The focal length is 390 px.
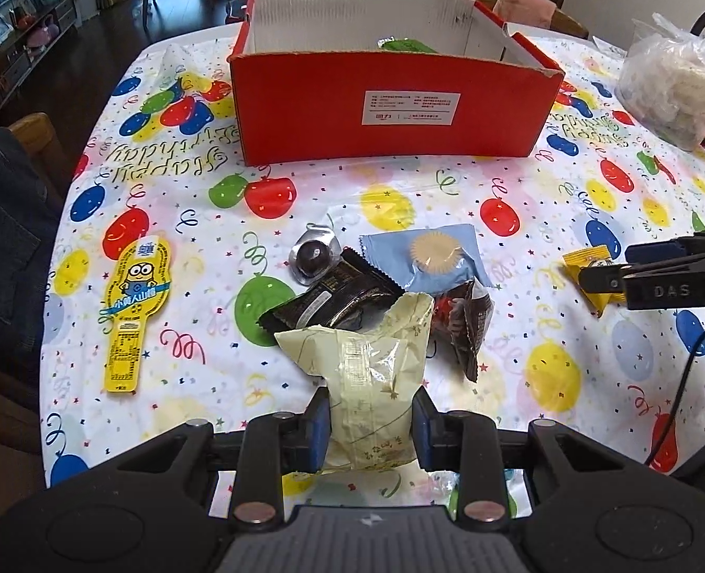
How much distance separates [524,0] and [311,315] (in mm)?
1042

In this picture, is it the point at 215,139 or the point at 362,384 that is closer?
the point at 362,384

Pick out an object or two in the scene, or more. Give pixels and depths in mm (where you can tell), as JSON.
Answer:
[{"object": "red cardboard box", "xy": [390, 96], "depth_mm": 287}, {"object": "blue biscuit packet", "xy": [430, 263], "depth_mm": 264}, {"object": "yellow Minion packet", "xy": [134, 310], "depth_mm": 240}, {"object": "cream snack packet", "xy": [364, 368], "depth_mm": 140}, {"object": "foil chocolate ball", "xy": [313, 261], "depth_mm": 269}, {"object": "clear bag", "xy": [673, 90]}]

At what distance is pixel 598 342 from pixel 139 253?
0.35 metres

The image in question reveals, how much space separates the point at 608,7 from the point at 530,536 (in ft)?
4.90

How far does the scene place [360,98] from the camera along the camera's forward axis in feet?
0.94

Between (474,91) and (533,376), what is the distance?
23.2 centimetres

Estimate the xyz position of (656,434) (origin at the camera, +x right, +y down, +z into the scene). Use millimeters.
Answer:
(226, 109, 211)

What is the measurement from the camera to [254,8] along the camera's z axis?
367 millimetres

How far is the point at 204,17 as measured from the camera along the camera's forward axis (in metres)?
2.44

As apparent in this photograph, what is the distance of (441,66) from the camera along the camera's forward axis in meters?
0.26

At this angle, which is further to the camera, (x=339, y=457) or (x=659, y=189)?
(x=659, y=189)

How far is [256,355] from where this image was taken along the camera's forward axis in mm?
239

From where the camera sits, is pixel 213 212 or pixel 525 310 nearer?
pixel 525 310

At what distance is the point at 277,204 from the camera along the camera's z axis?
30.3cm

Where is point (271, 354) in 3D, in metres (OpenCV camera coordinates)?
(-0.051, 0.042, 0.240)

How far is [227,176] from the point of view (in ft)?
1.06

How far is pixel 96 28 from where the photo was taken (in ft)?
8.50
